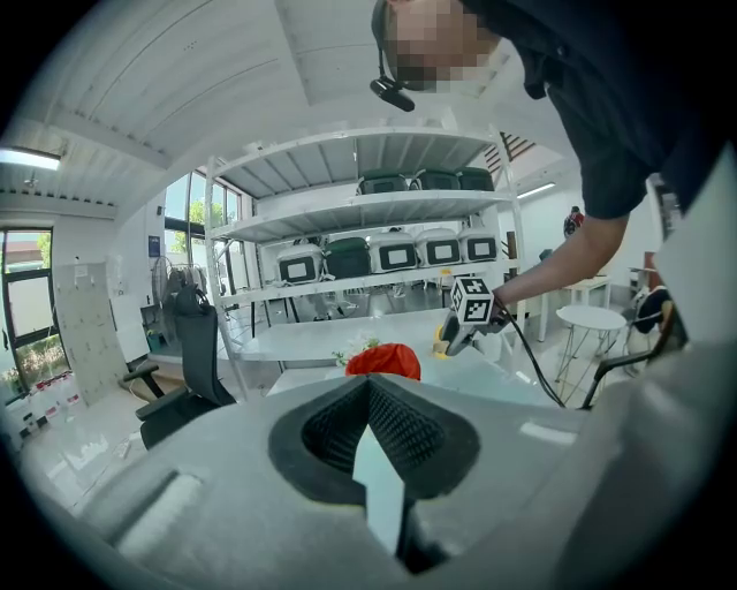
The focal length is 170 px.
- What is the distance between the camera and the spot at pixel x=447, y=207?
- ~106 centimeters
- hey which is further back, the spot at pixel x=266, y=385 or the spot at pixel x=319, y=303
- The spot at pixel x=319, y=303
- I want the depth gap: how far behind the spot at pixel x=375, y=161 is the spot at pixel x=296, y=190?
- ~23 centimeters
